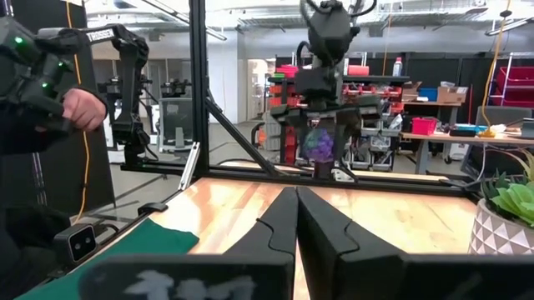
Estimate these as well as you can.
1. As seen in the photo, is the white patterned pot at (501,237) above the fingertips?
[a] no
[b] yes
[a]
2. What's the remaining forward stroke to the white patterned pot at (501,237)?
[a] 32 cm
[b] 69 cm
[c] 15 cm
[c]
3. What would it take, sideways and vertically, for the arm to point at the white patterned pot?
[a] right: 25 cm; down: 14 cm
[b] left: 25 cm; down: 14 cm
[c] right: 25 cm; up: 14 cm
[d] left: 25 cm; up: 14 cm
[a]
